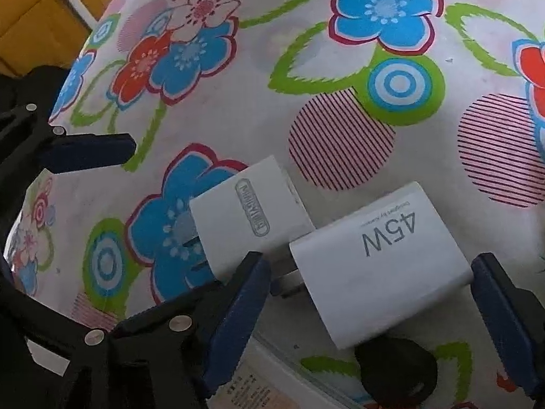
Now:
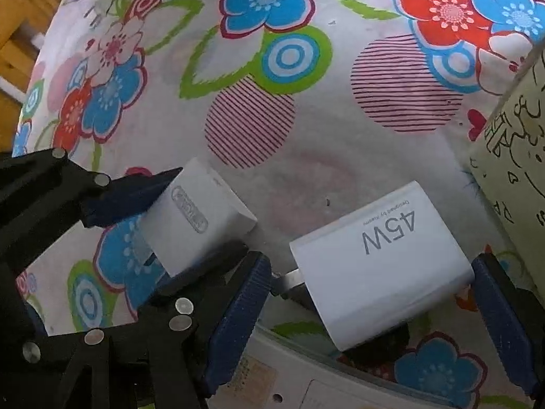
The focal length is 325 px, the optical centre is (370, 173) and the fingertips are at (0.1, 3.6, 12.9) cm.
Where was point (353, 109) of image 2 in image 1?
[454, 162]
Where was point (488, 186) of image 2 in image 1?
out of view
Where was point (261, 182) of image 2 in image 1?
[340, 208]
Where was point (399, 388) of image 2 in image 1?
out of view
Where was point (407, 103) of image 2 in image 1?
[507, 172]
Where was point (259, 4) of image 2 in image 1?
[375, 15]
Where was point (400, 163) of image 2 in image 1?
[485, 230]
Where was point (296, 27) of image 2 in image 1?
[411, 52]
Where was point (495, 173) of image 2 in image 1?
out of view
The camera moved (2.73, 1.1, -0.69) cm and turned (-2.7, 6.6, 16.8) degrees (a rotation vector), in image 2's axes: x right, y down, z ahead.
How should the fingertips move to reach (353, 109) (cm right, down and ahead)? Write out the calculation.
In image 1: (454, 162)
Lens distortion: small
Corrected for the turn = (454, 162) rotated by (2.7, -6.6, -16.8) degrees = (407, 129)
Disparity in x = 407 - 353 = 54 px
Pixels from centre = 407 - 370 = 37 px
Depth = (focal length * move right - pixels from centre * move ahead) / disparity = (325 * 2.73 - 37 * (-0.69)) / 54 = (887.25 - (-25.53)) / 54 = 912.78 / 54 = 16.9 cm
Right of the camera = (x - centre x) * depth / focal length = (353 - 370) * 16.9 / 325 = -0.9 cm
Down from the camera = (y - centre y) * depth / focal length = (109 - 173) * 16.9 / 325 = -3.3 cm
Offset = (right, down, depth) - fingertips = (-0.9, -3.3, 16.9) - (0.1, 3.6, 12.9) = (-1.0, -6.9, 4.0) cm
Would the fingertips close on that exact spot? no
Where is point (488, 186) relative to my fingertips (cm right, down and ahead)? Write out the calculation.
In image 1: out of view, so can't triangulate
Depth by eye ~ 13.3 cm
Right of the camera ~ 5.1 cm
Down from the camera ~ 0.6 cm
Offset = (right, down, depth) - fingertips = (5.1, 0.6, 13.3) - (0.1, 3.6, 12.9) = (5.0, -3.0, 0.4) cm
Would the fingertips close on that exact spot? no
